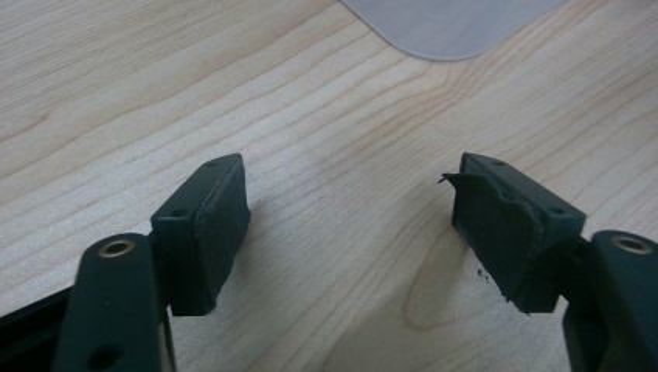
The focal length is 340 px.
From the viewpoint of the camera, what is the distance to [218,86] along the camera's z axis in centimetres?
12.8

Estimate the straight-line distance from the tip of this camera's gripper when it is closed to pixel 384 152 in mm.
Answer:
17

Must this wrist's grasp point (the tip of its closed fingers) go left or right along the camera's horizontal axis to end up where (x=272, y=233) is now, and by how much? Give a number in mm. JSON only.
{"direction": "left", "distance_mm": 27}

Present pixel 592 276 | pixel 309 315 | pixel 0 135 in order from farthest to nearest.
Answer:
pixel 0 135
pixel 309 315
pixel 592 276

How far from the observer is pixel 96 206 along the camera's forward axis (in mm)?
107

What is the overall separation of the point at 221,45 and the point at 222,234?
0.303ft

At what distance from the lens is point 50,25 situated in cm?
14.0

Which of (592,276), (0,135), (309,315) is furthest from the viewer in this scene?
(0,135)

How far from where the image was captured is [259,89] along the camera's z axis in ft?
0.418

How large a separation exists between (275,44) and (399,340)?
0.117 m

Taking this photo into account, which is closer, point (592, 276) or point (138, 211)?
point (592, 276)

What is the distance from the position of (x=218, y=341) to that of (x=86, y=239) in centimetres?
5.3

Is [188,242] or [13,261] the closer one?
[188,242]

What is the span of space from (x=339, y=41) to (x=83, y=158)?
10.4 cm

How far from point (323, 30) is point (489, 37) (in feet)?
0.228

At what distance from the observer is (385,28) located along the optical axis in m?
0.141

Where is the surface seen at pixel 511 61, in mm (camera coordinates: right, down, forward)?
(74, -51, 135)

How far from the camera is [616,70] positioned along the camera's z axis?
0.440 ft

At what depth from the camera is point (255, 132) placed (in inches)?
4.70

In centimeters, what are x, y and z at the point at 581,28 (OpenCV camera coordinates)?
(10.8, -6.8, 14.3)

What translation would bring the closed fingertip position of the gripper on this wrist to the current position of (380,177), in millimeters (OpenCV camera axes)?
(7, -5, 1)

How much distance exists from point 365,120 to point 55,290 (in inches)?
4.34

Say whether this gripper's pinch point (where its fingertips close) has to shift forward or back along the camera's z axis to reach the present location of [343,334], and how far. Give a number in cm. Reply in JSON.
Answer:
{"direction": "back", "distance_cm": 1.9}

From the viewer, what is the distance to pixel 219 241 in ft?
0.246

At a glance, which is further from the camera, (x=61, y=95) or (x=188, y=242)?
(x=61, y=95)

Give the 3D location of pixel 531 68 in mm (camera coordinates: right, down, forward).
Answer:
(81, -47, 134)

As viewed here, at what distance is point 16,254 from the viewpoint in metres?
0.101
